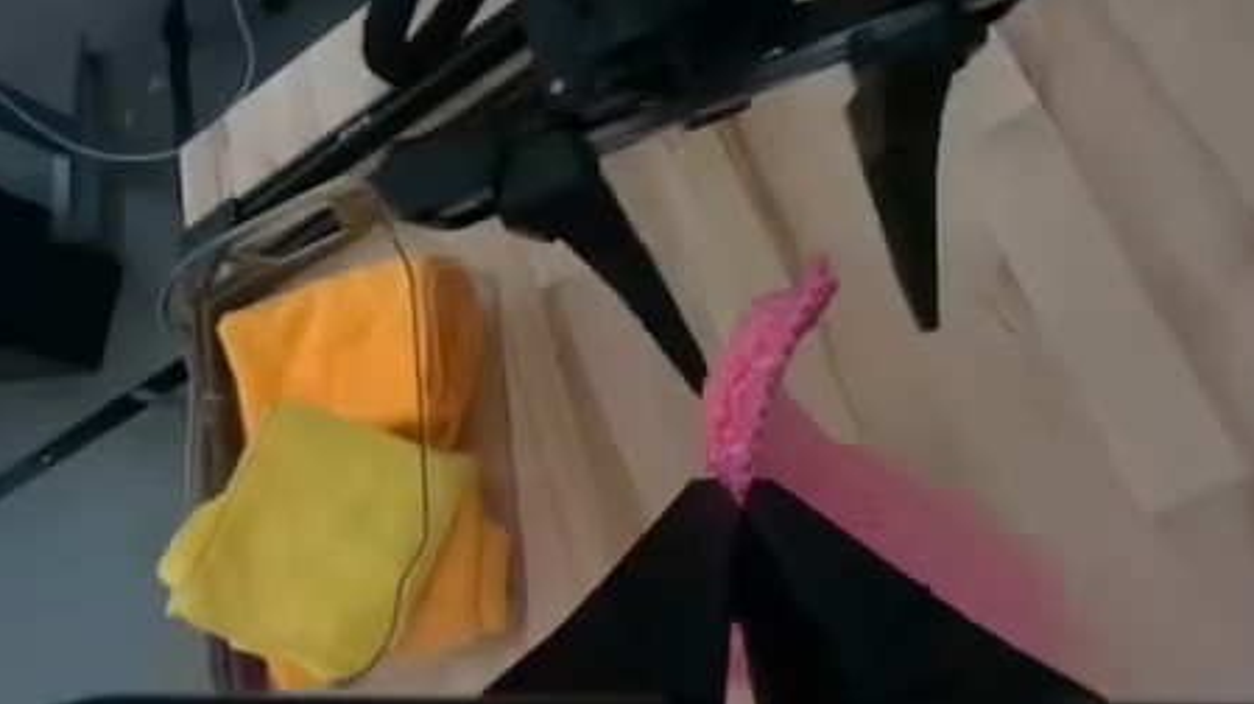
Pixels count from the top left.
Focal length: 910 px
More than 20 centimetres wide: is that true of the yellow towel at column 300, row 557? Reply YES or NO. NO
